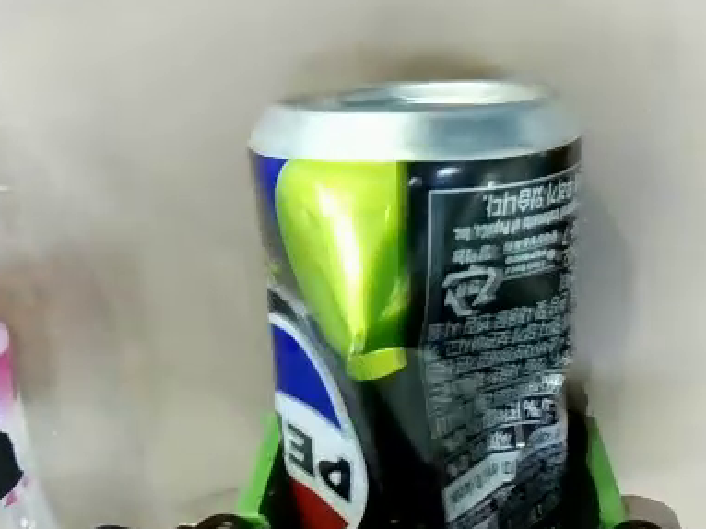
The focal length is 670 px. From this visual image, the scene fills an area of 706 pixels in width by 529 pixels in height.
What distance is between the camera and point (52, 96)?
0.13 m

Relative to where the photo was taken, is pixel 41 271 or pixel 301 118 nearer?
pixel 301 118

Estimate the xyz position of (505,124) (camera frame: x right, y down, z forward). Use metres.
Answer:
(0.021, -0.019, 0.088)

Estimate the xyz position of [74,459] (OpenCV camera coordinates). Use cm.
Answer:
(-7.5, 5.2, 16.4)

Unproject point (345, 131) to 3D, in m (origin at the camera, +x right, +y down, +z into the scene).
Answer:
(-0.001, -0.017, 0.087)

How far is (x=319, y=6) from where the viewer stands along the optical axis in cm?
12.2

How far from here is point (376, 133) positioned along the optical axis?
0.09m

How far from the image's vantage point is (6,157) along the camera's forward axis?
0.14 meters

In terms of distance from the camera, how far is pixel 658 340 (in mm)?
138

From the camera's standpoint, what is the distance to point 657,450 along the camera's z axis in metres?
0.15

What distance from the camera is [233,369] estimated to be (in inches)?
5.89

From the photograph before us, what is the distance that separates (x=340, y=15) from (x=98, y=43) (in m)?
0.05

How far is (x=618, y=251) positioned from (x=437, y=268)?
62mm

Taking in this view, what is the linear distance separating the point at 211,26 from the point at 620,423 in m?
0.13

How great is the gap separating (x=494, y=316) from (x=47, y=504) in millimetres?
132

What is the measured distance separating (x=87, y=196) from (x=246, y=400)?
59mm

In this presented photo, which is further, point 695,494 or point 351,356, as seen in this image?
point 695,494

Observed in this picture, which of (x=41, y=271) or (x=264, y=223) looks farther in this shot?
(x=41, y=271)

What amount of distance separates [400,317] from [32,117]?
97 millimetres

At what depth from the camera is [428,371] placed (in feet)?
0.31

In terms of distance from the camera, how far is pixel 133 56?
128mm
